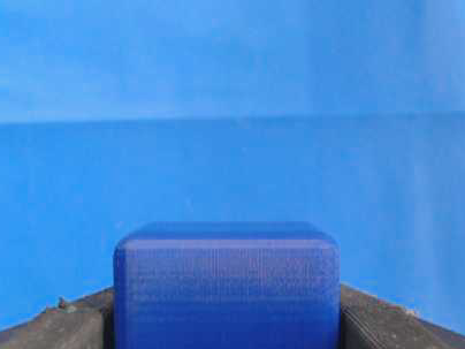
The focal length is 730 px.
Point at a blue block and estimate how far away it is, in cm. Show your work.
Position in the image: (227, 334)
Endpoints: (114, 336), (338, 336)
Apparent span = 338 - 114 = 224 px
True span: about 4.2 cm
Depth = focal length * true span / apparent span = 730 * 4.2 / 224 = 13.7 cm
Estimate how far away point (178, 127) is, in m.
0.35
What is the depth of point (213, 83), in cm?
35.2
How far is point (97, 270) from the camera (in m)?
0.35
